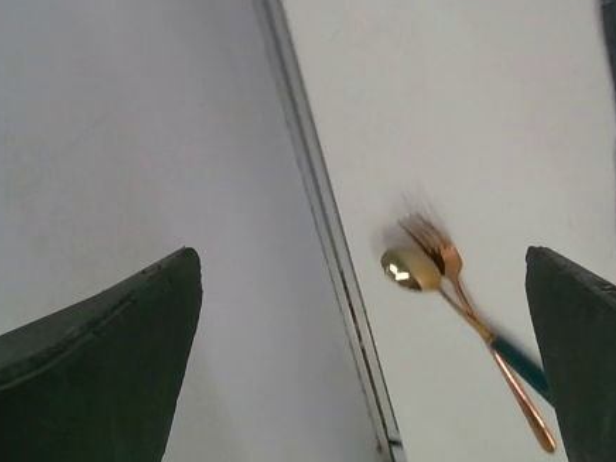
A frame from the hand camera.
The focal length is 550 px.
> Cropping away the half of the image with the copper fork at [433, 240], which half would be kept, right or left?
left
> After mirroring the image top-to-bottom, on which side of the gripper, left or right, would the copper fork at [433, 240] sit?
right
